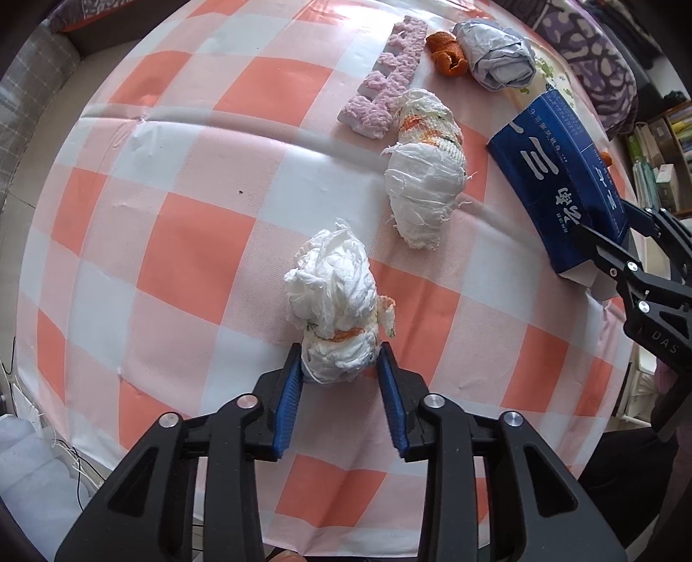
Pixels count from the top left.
[request] Where along the depth axis is pixel 333,465, counting from the camera?
A: 12 cm
B: 7 cm
[reply] A
[request] I want to know how far pixel 446,419 is from the camera.
A: 21 cm
B: 4 cm
C: 6 cm
D: 12 cm
[reply] C
[request] How far apart, point to point, are pixel 333,465 and pixel 557,192?
A: 33 cm
B: 20 cm
[reply] B
[request] Pixel 446,419 from pixel 302,213, distance?
A: 18 cm
B: 11 cm
[reply] B
[request] Which is farther out, pixel 220,175 or pixel 395,370?
A: pixel 395,370
B: pixel 220,175
[reply] B
